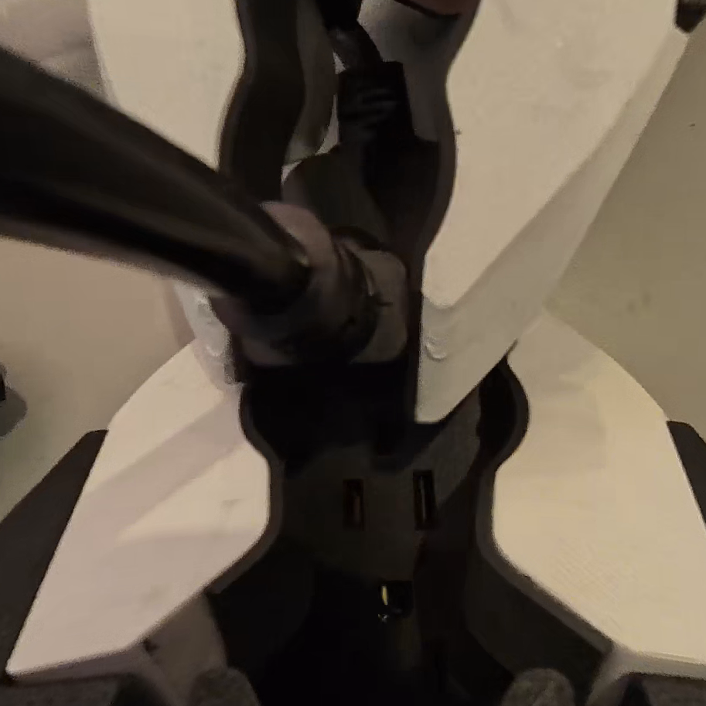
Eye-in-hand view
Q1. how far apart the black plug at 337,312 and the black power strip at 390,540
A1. Around 0.081 metres.

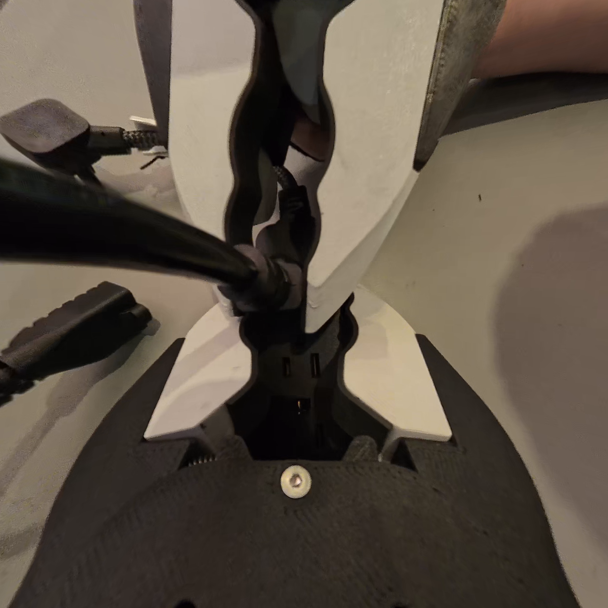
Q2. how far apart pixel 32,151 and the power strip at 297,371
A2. Around 0.169 metres.

